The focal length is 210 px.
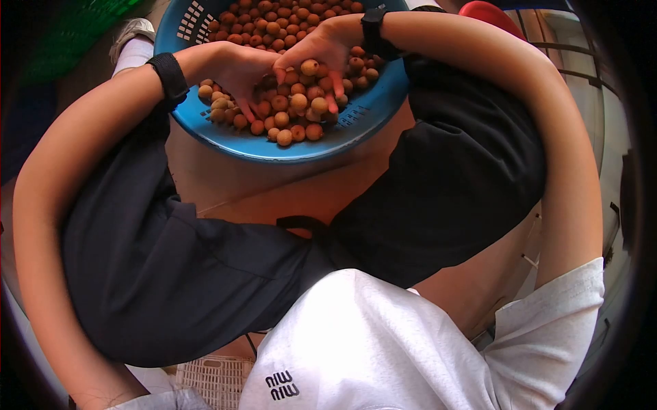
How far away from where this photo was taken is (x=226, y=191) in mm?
397

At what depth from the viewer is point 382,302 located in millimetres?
176

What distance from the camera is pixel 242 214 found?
0.42 m

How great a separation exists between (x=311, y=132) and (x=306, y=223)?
21.0cm

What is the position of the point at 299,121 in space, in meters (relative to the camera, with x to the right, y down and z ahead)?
(-0.022, -0.117, 0.285)

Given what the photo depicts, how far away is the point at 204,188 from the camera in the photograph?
0.39 m

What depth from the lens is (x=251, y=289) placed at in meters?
0.18

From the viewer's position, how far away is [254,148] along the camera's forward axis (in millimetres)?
266

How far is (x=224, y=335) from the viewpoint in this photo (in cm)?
12.6

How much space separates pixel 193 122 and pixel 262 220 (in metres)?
0.25

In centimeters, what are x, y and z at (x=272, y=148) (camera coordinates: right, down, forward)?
(-5.8, -7.5, 27.4)

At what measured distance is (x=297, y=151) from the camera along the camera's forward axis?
27.5 centimetres

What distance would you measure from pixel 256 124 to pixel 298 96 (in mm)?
81

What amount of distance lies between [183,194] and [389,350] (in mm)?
449

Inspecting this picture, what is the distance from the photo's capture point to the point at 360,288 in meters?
0.21

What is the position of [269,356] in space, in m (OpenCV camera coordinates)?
(-0.038, 0.126, 0.136)
